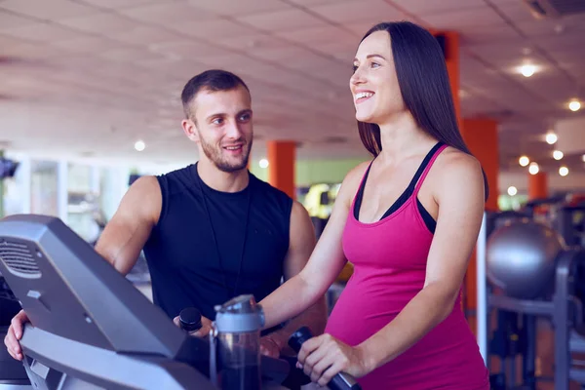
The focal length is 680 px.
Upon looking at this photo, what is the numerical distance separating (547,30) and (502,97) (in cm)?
351

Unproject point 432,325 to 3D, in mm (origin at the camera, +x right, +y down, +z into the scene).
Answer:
(218, 203, 1055)

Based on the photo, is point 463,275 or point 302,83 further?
point 302,83

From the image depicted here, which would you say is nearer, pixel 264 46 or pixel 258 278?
pixel 258 278

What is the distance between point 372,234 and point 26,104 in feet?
29.8

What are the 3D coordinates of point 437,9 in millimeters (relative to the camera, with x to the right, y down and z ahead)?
(1110, -1424, 5188)

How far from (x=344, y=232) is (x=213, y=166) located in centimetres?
59

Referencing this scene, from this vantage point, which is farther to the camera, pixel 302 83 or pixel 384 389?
pixel 302 83

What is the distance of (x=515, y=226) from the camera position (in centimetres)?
391

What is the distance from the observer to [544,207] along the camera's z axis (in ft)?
76.2

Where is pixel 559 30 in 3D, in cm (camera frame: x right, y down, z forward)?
(227, -140, 577)

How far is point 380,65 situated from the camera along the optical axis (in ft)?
3.92

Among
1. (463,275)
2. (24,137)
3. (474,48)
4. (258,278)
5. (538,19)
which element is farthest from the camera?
(24,137)

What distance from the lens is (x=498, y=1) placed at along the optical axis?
5.00m

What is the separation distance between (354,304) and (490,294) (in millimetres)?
3081

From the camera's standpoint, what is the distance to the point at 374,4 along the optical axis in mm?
4961

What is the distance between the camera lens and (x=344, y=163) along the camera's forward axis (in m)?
20.3

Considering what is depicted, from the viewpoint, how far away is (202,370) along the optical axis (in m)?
0.81

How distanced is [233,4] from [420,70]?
3992 millimetres

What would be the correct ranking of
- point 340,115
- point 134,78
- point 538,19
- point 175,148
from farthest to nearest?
1. point 175,148
2. point 340,115
3. point 134,78
4. point 538,19

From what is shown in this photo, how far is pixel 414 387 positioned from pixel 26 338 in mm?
650

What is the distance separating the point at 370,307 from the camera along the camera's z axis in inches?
47.9

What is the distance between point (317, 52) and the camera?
6531 millimetres
